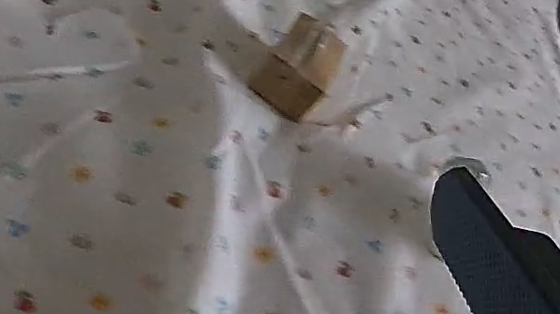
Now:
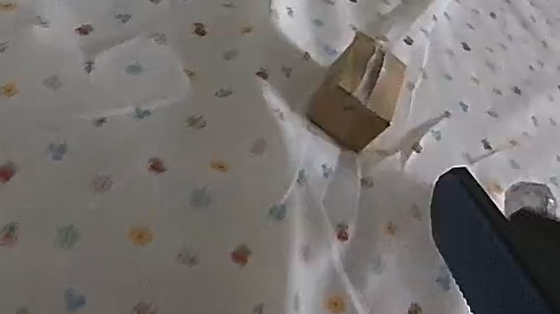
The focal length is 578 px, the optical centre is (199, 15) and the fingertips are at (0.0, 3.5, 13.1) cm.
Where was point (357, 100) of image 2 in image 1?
[293, 69]
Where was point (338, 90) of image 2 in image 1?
[275, 59]
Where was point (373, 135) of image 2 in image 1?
[309, 106]
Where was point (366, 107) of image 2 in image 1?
[301, 76]
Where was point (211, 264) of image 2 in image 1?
[146, 205]
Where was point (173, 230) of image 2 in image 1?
[113, 173]
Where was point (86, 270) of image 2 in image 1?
[30, 202]
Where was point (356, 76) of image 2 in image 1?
[294, 47]
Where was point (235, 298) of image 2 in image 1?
[167, 237]
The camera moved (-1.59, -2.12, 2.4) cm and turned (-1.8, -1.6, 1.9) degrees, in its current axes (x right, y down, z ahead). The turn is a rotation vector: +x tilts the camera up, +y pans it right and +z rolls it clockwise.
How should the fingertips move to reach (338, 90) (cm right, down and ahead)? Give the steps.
Match in image 1: (275, 59)
Lens distortion: small
Corrected for the turn = (275, 59) rotated by (1.8, 1.6, -1.9) degrees = (292, 38)
Shift in y = 38 - 90 = -52 px
Pixels from centre = 38 - 15 = 23 px
Depth = (focal length * move down - pixels from centre * move ahead) / shift = (578 * (-2.12) - 23 * 2.4) / (-52) = (-1225.36 - 55.2) / (-52) = -1280.56 / (-52) = 24.6 cm
Right of the camera ~ 6.2 cm
Down from the camera ~ 3.3 cm
Offset = (right, down, depth) - fingertips = (6.2, 3.3, 24.6) - (0.0, 3.5, 13.1) = (6.2, -0.2, 11.5) cm
Would closing now pinch that exact spot? no
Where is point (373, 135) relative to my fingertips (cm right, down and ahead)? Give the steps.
Match in image 1: (309, 106)
Lens distortion: too large to triangulate
Depth by eye ~ 24.3 cm
Right of the camera ~ 7.7 cm
Down from the camera ~ 5.3 cm
Offset = (right, down, depth) - fingertips = (7.7, 5.3, 24.3) - (0.0, 3.5, 13.1) = (7.7, 1.8, 11.2) cm
Would closing now pinch that exact spot? no
